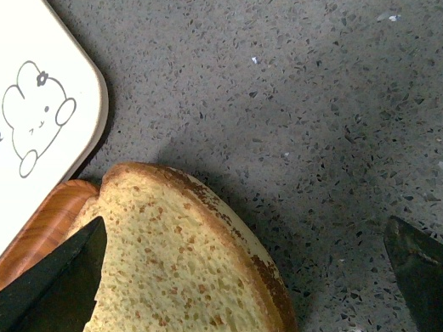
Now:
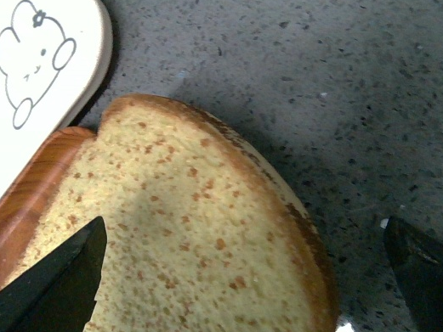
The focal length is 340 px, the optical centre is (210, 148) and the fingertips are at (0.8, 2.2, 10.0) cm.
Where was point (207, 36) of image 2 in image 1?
[189, 101]
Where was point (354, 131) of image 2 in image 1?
[311, 185]
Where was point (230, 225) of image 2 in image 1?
[208, 273]
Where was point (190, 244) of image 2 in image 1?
[177, 288]
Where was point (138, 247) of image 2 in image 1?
[135, 291]
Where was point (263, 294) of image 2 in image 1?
[236, 329]
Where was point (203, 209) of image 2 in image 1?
[187, 260]
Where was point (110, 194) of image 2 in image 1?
[110, 245]
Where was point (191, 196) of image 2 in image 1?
[177, 249]
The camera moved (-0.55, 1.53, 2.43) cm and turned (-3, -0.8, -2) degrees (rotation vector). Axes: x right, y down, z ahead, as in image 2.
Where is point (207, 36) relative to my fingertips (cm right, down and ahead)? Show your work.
Match in image 1: (189, 101)
Lens distortion: small
With the camera's turn undone = (189, 101) rotated by (3, 0.8, 2) degrees = (196, 82)
Parallax in y = 82 - 36 = 46 px
Pixels from centre = 82 - 148 = -66 px
Depth = (focal length * move down - pixels from centre * move ahead) / parallax = (340 * 1.53 - (-66) * 2.43) / 46 = (520.2 - (-160.38)) / 46 = 680.58 / 46 = 14.8 cm
Right of the camera = (x - centre x) * depth / focal length = (207 - 210) * 14.8 / 340 = -0.1 cm
Down from the camera = (y - centre y) * depth / focal length = (36 - 148) * 14.8 / 340 = -4.9 cm
Offset = (right, down, depth) - fingertips = (-0.1, -4.9, 14.8) - (0.8, 2.2, 10.0) = (-0.9, -7.1, 4.8) cm
Between the fingers? no
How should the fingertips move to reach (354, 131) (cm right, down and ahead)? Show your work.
Match in image 1: (311, 185)
Lens distortion: small
With the camera's turn undone = (311, 185) rotated by (3, 0.8, 2) degrees = (315, 171)
Parallax in y = 171 - 131 = 40 px
Pixels from centre = 171 - 148 = 23 px
Depth = (focal length * move down - pixels from centre * move ahead) / parallax = (340 * 1.53 - 23 * 2.43) / 40 = (520.2 - 55.89) / 40 = 464.31 / 40 = 11.6 cm
Right of the camera = (x - centre x) * depth / focal length = (354 - 210) * 11.6 / 340 = 4.9 cm
Down from the camera = (y - centre y) * depth / focal length = (131 - 148) * 11.6 / 340 = -0.6 cm
Offset = (right, down, depth) - fingertips = (4.9, -0.6, 11.6) - (0.8, 2.2, 10.0) = (4.1, -2.8, 1.6) cm
Between the fingers? no
